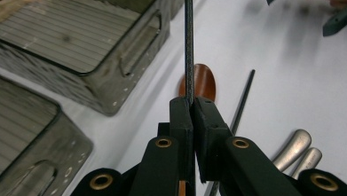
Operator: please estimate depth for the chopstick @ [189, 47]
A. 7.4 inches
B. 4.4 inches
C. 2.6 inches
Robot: B.
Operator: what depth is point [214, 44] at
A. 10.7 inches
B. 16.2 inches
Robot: A.
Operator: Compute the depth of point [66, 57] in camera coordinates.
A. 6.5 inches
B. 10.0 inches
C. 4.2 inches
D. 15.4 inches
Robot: B.
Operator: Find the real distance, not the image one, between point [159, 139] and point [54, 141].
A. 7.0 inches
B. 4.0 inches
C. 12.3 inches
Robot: B.
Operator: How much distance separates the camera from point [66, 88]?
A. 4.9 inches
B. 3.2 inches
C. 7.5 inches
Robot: C.
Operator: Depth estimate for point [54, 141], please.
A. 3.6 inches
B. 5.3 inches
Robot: B.
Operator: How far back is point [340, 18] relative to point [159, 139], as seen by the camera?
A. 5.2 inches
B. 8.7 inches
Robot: A.
